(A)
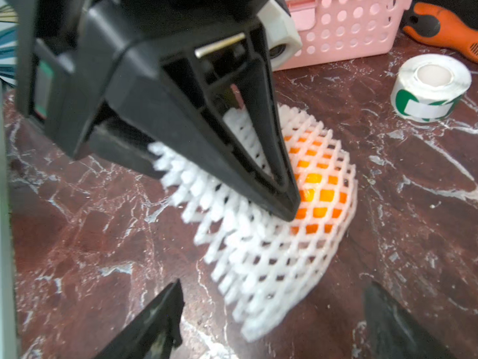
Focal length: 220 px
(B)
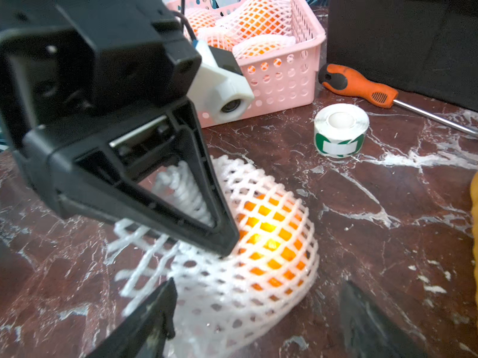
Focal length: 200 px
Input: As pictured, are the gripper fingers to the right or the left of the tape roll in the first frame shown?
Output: left
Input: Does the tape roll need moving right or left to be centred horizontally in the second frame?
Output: left
